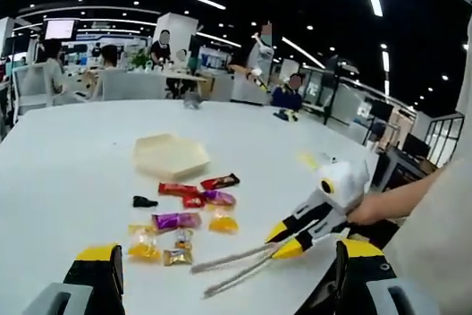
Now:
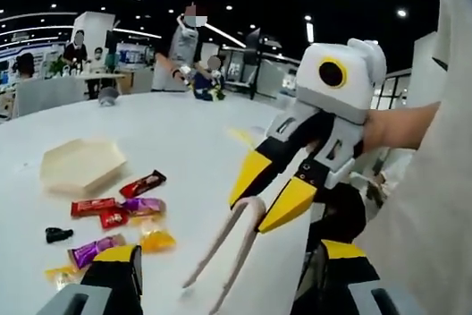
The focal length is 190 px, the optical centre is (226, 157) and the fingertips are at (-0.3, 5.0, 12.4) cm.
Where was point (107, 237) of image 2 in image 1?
[187, 213]
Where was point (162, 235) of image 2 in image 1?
[229, 221]
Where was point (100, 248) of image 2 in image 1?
[180, 218]
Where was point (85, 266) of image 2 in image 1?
[165, 228]
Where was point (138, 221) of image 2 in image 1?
[212, 207]
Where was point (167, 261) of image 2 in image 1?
[228, 240]
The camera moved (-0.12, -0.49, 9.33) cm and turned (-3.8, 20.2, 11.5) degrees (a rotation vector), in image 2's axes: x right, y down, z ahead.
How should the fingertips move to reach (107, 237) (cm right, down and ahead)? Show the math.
In image 1: (187, 213)
Lens distortion: too large to triangulate
Depth ≈ 20.0 cm
Right of the camera ≈ -15.8 cm
Down from the camera ≈ 10.6 cm
Offset = (right, down, depth) - fingertips = (-15.8, 10.6, 20.0) - (-0.3, 5.0, 12.4) = (-15.5, 5.6, 7.6) cm
Between the fingers? no
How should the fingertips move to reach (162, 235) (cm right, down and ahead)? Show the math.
In image 1: (229, 221)
Lens distortion: too large to triangulate
Depth ≈ 22.9 cm
Right of the camera ≈ -8.6 cm
Down from the camera ≈ 10.4 cm
Offset = (right, down, depth) - fingertips = (-8.6, 10.4, 22.9) - (-0.3, 5.0, 12.4) = (-8.3, 5.4, 10.5) cm
Between the fingers? no
